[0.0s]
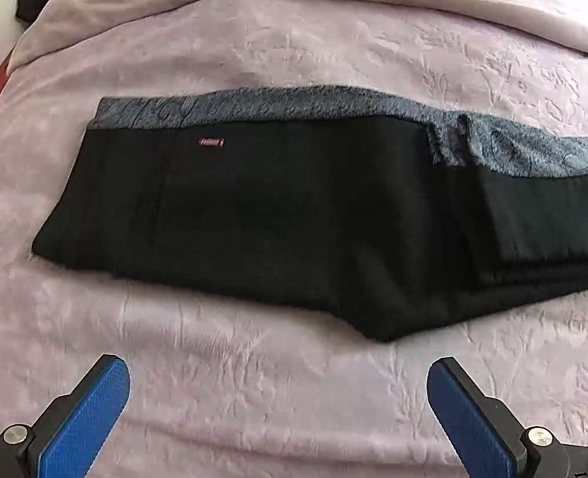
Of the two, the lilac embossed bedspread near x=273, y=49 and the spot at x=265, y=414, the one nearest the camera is the spot at x=265, y=414.
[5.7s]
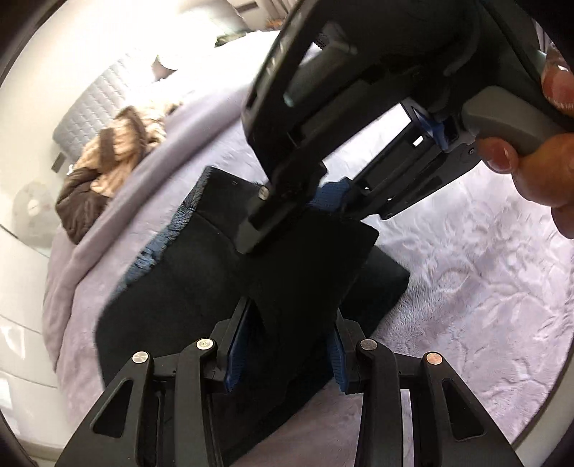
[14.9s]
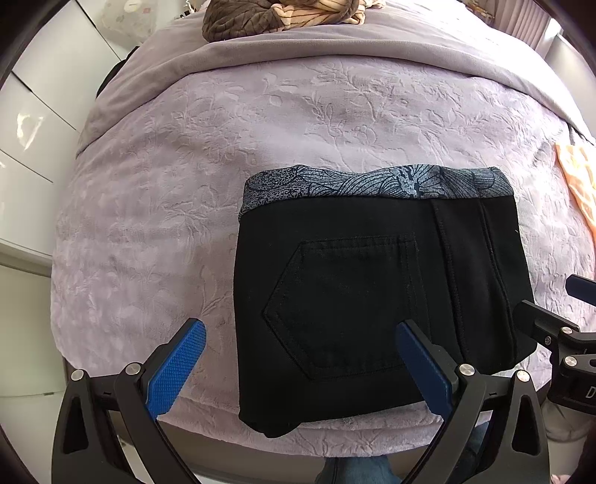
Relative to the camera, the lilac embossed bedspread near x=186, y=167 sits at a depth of 26.2 cm.
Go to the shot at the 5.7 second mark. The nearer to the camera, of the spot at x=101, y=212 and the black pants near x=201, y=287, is the black pants near x=201, y=287.
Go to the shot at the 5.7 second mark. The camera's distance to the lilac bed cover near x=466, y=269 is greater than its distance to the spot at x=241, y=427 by 2.2 cm.
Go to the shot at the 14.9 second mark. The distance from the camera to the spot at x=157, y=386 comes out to 6.0 cm.
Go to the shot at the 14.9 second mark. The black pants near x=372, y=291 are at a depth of 14.0 cm.
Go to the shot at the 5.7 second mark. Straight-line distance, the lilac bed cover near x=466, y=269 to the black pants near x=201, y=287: 18.9 cm.
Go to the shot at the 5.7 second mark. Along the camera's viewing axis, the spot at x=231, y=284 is 13.1 cm out.
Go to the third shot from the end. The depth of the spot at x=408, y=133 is 29.8 cm.
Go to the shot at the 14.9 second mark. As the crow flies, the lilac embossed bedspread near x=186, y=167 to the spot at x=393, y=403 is 32.8 cm.
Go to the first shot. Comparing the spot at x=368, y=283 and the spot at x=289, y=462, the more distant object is the spot at x=368, y=283.
